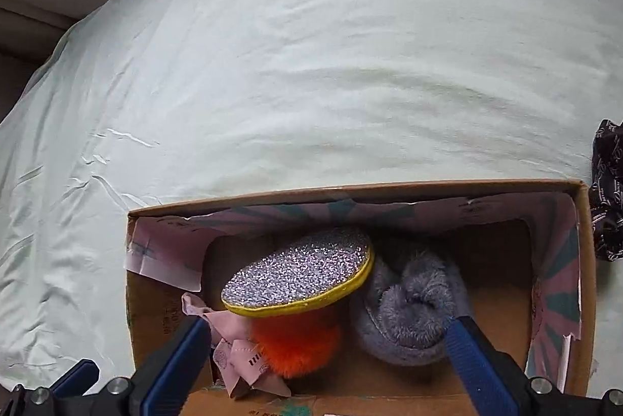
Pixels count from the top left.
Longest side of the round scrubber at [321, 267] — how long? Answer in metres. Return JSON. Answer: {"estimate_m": 0.091}
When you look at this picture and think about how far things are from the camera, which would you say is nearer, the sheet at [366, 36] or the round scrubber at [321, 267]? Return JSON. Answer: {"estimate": "round scrubber"}
